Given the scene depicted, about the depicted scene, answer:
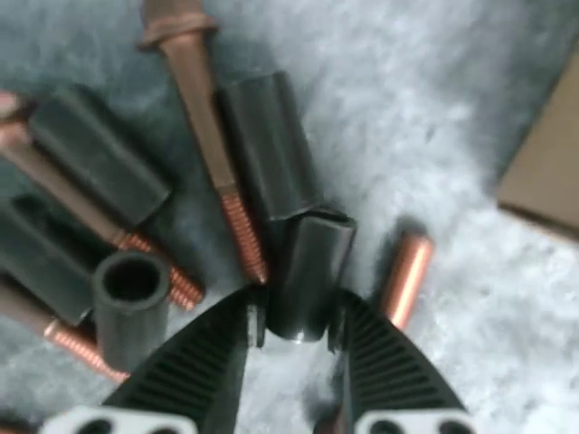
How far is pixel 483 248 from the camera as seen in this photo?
0.363 feet

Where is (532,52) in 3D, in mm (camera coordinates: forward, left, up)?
(100, -57, 40)

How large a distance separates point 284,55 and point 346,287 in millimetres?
63

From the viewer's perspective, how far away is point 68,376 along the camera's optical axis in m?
0.12

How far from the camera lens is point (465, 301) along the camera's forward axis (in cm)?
11.4

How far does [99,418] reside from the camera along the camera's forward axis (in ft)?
0.23

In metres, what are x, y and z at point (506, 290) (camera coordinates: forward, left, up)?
(0.113, -0.057, -0.020)

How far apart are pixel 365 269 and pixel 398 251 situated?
10 millimetres

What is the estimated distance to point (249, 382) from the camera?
120 millimetres

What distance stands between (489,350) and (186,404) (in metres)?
0.09

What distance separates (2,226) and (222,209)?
0.06 m

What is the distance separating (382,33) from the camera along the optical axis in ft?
0.33

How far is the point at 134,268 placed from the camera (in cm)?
10.4

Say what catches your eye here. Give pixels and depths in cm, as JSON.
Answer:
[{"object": "black sleeve", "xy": [308, 262], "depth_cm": 10.6}, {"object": "cardboard box", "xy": [543, 167], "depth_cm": 9.3}]

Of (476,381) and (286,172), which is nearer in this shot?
(286,172)

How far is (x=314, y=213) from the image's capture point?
0.346 feet
